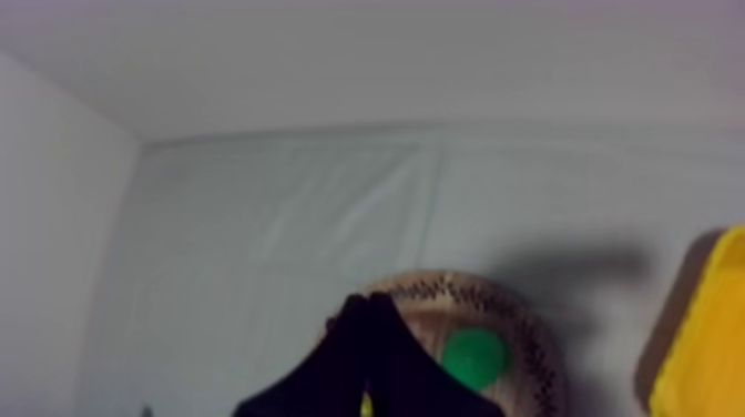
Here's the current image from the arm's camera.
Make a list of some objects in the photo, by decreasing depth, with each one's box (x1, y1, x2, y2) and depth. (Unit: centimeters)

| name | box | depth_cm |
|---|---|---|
| round wooden plate | [366, 271, 568, 417] | 46.8 |
| green ball | [441, 328, 508, 391] | 37.9 |
| yellow object | [650, 226, 745, 417] | 32.1 |

